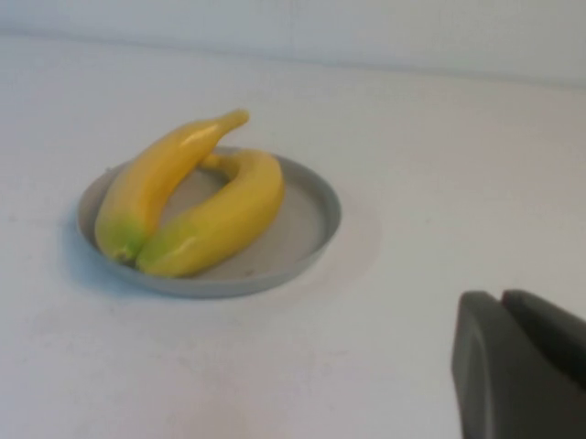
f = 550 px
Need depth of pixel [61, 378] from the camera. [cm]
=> Roughly 29.0 cm from the viewpoint.
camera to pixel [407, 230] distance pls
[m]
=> Looks like 0.436 m.
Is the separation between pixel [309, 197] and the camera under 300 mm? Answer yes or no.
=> No.
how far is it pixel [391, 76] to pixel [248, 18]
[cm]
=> 20.4 cm
